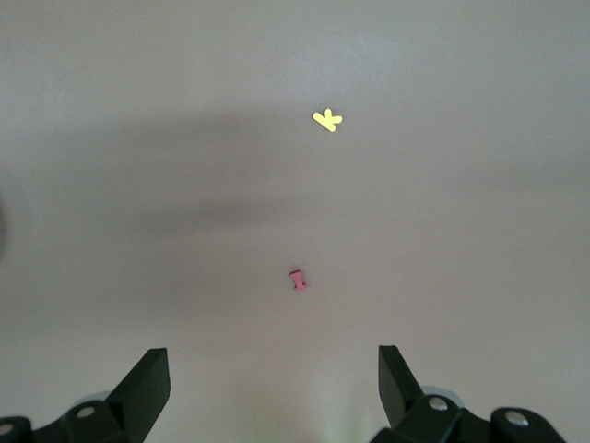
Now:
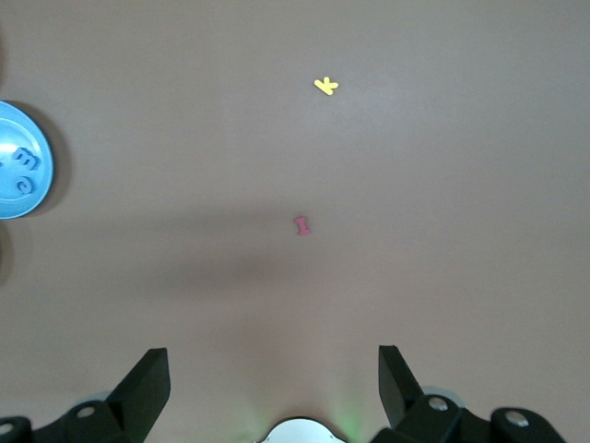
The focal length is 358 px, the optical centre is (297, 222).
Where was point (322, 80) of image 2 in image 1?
[322, 114]
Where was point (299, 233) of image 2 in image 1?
[295, 289]
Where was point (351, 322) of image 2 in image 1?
[353, 374]
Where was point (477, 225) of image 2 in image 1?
[495, 272]
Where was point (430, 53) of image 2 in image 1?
[457, 78]
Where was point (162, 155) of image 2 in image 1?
[123, 206]
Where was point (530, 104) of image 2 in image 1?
[568, 139]
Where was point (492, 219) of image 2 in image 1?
[512, 265]
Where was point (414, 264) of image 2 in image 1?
[423, 314]
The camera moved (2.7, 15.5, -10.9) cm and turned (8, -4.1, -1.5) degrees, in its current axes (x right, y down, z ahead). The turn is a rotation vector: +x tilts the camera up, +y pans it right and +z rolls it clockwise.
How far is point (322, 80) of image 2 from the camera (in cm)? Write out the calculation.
Match in image 1: (322, 114)
Lens distortion: small
Without the rotation = (322, 114) rotated by (-8, 4.1, 1.5) degrees = (349, 167)
Parallax in y = 167 − 80 = 87 px
Pixels from centre = 167 − 222 = -55 px
Depth = (focal length × move down − pixels from centre × move ahead) ÷ parallax = (358 × 15.5 − (-55) × (-10.9)) ÷ 87 = (5549 − 599.5) ÷ 87 = 4949.5 ÷ 87 = 56.9 cm
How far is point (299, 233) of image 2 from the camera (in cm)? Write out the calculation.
Match in image 1: (295, 289)
Lens distortion: small
Without the rotation = (295, 289) rotated by (-8, 4.1, 1.5) degrees = (319, 343)
Parallax in y = 343 − 233 = 110 px
Pixels from centre = 343 − 222 = 121 px
Depth = (focal length × move down − pixels from centre × move ahead) ÷ parallax = (358 × 15.5 − 121 × (-10.9)) ÷ 110 = (5549 − (-1318.9)) ÷ 110 = 6867.9 ÷ 110 = 62.4 cm
